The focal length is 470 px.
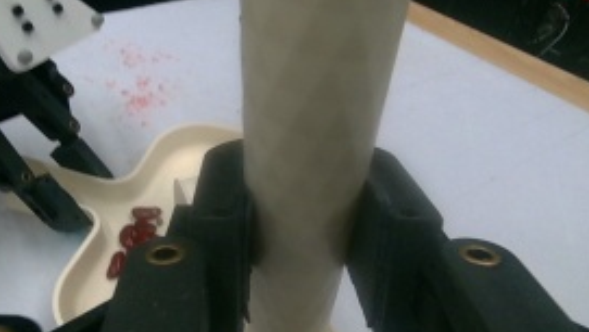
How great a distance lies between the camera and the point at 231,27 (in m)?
0.498

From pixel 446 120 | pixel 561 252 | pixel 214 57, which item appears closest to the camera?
pixel 561 252

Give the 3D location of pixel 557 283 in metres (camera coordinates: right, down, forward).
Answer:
(0.148, 0.067, 0.278)

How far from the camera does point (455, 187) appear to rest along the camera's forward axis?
13.14 inches

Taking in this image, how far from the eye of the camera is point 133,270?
6.6 centimetres

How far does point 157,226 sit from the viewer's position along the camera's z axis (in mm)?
276

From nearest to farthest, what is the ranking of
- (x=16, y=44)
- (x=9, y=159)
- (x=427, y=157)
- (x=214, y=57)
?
(x=16, y=44) < (x=9, y=159) < (x=427, y=157) < (x=214, y=57)

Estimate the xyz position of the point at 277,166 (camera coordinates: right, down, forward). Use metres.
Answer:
(-0.003, 0.000, 0.079)

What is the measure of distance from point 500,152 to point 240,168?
1.059 feet

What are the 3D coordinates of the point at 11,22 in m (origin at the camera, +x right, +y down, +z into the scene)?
(-0.112, -0.057, 0.178)

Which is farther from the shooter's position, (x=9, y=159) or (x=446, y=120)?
(x=446, y=120)

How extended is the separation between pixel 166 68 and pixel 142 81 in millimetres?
30

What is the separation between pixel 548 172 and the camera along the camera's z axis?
35.7 cm

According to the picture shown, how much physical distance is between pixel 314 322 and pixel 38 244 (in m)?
0.209

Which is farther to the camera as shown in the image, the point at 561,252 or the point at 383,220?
the point at 561,252

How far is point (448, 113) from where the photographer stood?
40.4 cm

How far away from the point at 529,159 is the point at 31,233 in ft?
1.139

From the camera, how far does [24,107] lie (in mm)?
252

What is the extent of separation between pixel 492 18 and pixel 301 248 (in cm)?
158.9

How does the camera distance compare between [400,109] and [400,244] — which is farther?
[400,109]

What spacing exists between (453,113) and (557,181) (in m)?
0.095

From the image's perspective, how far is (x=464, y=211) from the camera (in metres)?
0.316

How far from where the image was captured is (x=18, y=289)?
23.6cm
